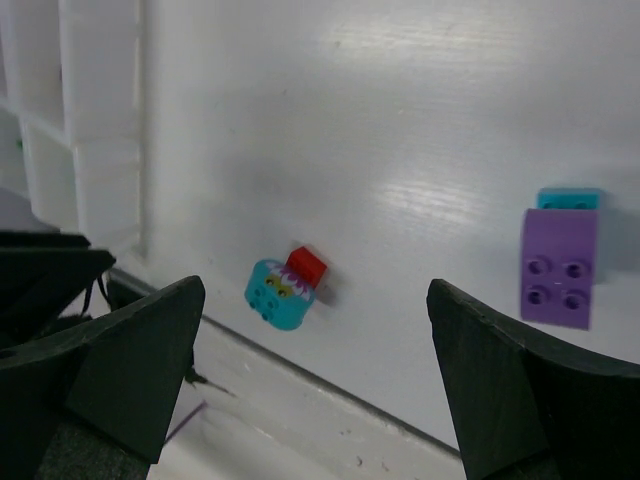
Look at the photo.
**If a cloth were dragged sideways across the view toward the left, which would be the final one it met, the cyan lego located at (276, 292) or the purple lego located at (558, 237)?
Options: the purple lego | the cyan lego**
the cyan lego

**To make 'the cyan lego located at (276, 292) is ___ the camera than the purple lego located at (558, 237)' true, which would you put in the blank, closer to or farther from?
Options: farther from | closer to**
farther from

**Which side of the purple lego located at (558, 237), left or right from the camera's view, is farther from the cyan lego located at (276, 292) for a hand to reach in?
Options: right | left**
right

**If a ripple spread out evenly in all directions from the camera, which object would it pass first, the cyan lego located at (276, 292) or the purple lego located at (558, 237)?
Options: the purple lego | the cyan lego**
the purple lego

